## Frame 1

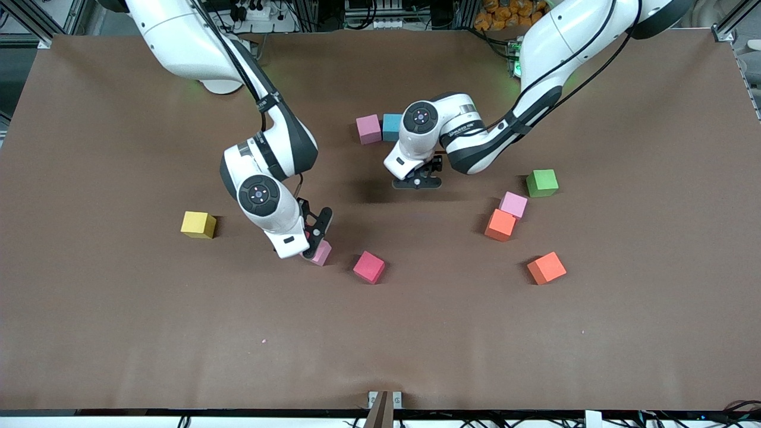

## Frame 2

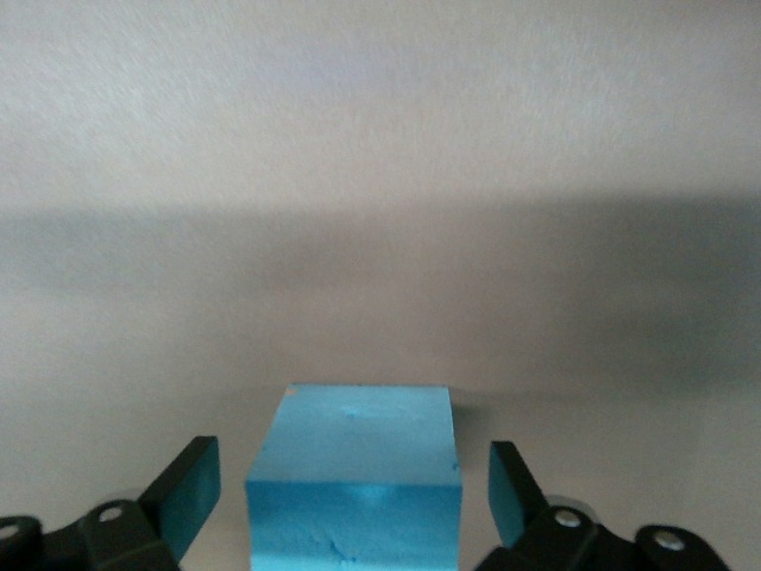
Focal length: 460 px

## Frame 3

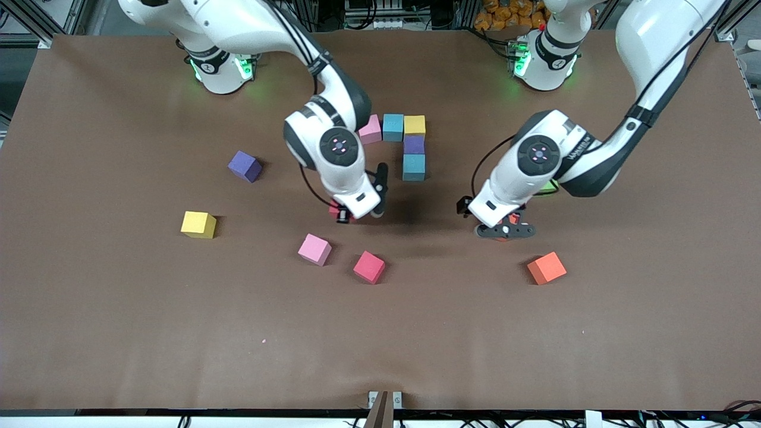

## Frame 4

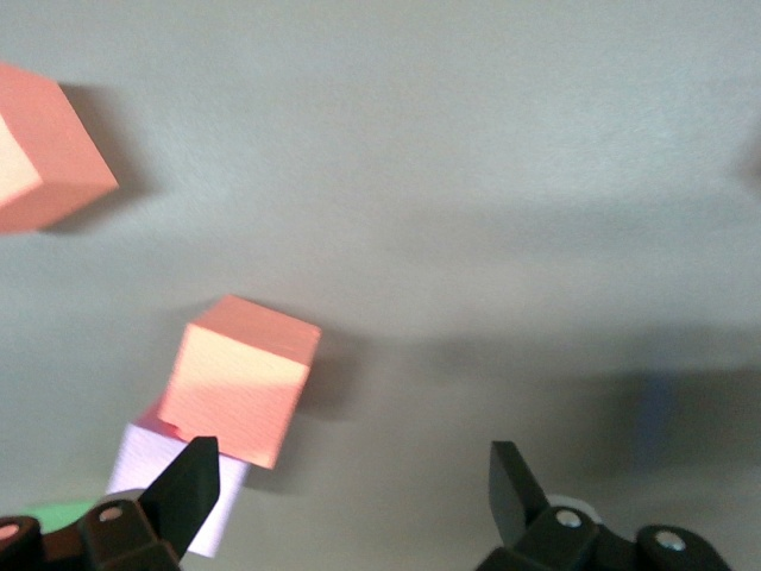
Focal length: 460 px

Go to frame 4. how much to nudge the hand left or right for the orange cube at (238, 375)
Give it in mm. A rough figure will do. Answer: Left: 60 millimeters
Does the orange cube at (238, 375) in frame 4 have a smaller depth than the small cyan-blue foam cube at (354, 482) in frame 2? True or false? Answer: False
